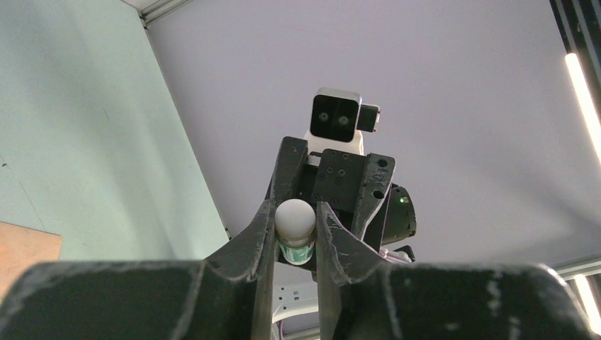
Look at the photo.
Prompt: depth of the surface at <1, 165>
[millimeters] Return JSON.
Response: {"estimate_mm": 385}

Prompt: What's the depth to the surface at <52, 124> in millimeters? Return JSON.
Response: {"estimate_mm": 467}

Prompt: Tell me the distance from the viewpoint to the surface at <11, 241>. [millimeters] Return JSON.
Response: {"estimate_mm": 365}

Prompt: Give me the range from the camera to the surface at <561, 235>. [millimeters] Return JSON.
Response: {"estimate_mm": 752}

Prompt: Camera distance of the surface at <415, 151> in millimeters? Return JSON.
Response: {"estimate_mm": 795}

